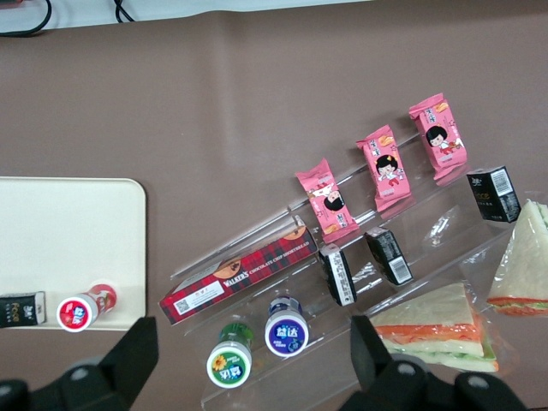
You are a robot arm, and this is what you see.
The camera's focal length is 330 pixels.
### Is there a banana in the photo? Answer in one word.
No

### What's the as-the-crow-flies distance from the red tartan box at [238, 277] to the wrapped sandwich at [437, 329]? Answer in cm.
25.4 centimetres

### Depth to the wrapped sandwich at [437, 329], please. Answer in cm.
35.5 centimetres

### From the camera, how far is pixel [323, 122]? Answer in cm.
56.8 centimetres

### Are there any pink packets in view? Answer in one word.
Yes

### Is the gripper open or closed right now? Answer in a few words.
It is open

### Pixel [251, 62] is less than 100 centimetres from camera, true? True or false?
True

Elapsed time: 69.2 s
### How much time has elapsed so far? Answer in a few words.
69.2 s

